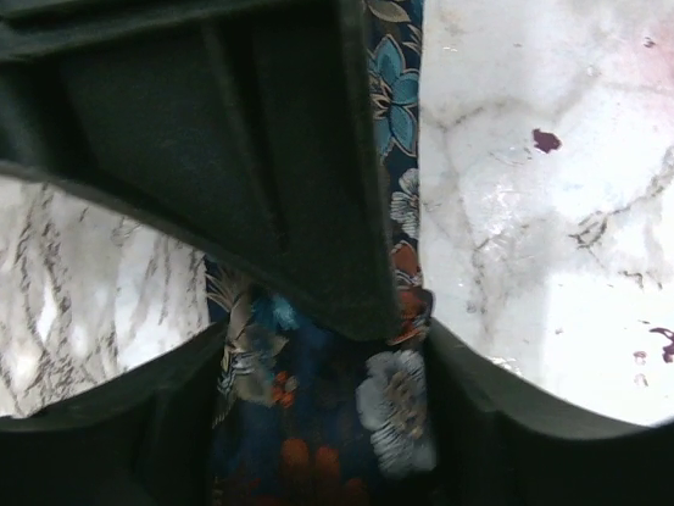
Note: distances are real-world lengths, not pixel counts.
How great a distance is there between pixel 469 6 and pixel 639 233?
0.095 metres

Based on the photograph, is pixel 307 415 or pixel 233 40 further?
pixel 307 415

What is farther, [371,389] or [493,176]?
[493,176]

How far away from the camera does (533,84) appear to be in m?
0.159

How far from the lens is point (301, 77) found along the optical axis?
0.283ft

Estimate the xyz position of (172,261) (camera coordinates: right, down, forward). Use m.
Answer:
(-0.054, 0.003, 0.158)

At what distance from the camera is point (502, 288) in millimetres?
153

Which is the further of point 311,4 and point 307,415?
point 307,415

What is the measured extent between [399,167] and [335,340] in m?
0.055

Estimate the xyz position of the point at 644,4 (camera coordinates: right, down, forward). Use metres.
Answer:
(0.105, -0.085, 0.161)

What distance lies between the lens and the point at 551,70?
0.160 meters

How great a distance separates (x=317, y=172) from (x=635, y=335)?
12.2 centimetres

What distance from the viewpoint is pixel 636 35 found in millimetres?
160

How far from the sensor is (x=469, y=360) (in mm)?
101

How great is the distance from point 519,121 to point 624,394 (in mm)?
95

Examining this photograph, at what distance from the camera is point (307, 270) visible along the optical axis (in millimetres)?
106

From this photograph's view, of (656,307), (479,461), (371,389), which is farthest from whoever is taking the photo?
(656,307)

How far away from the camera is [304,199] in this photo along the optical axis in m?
0.098

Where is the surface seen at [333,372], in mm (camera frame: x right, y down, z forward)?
(-1, 27, 107)

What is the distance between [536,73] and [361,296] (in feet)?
0.350

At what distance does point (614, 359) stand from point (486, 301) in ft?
0.149

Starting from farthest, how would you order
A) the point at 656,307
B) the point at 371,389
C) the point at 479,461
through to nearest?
1. the point at 656,307
2. the point at 371,389
3. the point at 479,461

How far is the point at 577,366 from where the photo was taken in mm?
149
